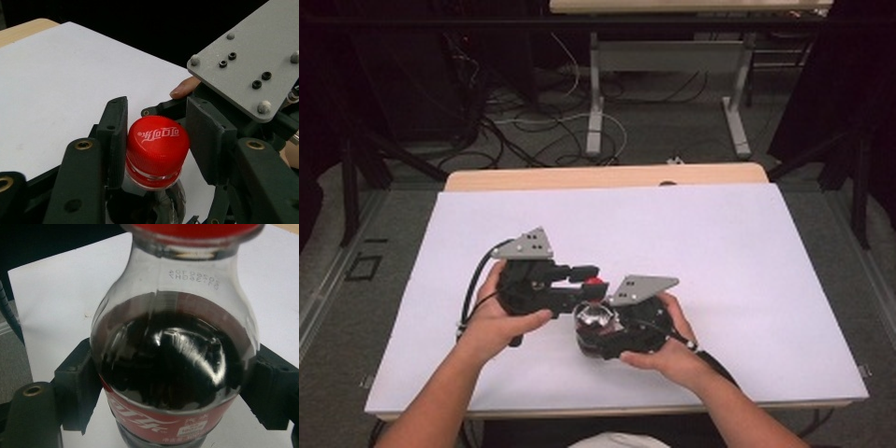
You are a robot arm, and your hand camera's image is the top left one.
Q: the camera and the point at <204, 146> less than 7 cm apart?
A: No.
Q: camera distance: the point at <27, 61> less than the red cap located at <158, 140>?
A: No.
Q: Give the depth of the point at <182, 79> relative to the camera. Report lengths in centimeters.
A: 50.8
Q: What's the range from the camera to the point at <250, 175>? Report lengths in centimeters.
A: 6.2
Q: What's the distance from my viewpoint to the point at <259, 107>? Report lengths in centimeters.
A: 10.8
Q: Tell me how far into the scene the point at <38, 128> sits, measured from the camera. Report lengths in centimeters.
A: 30.8
